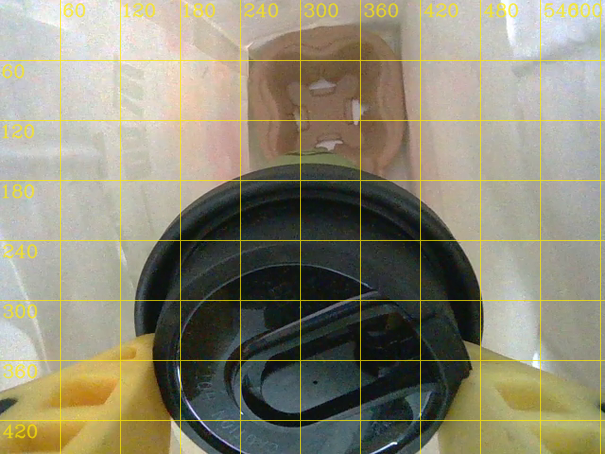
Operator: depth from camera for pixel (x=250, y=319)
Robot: 3.0 in
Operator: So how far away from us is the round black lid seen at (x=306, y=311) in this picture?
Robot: 2.9 in
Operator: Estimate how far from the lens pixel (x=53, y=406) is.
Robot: 2.6 in
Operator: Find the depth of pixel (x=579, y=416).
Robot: 2.4 in
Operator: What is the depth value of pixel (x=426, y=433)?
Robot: 3.2 in
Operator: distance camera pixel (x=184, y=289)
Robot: 2.9 in
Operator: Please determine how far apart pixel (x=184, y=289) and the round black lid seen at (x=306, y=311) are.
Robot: 1.0 in
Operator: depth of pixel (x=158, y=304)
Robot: 3.7 in
